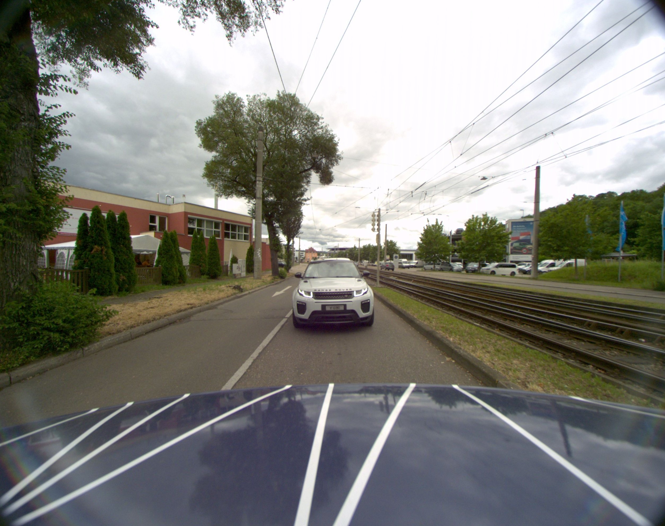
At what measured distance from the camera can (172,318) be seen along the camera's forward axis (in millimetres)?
6801

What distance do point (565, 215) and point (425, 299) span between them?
20.5 meters

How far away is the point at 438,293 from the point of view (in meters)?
13.0

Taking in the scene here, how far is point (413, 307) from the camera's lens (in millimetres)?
8239

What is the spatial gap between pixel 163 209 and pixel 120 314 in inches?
834

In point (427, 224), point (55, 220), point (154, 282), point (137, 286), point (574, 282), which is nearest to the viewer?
point (55, 220)

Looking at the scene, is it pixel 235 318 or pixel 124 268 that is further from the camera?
pixel 124 268

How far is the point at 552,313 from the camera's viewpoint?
26.1ft

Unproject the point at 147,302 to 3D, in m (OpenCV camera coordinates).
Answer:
(-7.13, 1.54, 9.28)

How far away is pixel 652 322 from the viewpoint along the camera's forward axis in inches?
291

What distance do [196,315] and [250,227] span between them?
24.2 meters

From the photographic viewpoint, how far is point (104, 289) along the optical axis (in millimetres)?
9296

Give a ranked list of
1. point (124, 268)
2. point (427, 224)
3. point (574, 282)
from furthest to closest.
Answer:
point (427, 224)
point (574, 282)
point (124, 268)

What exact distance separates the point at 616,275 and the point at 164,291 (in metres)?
34.8

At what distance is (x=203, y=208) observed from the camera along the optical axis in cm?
2470

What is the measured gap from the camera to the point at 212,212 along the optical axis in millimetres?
25622

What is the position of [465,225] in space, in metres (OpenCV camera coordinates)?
(19.40, -5.44, 35.06)

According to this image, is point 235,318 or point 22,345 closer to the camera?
point 22,345

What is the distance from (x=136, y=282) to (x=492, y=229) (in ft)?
123

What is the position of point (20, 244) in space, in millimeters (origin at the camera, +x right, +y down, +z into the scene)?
(-4755, -279, 3664)

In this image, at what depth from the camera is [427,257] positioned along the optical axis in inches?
1761

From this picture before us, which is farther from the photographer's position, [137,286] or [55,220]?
[137,286]

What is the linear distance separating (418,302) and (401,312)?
11.8 feet
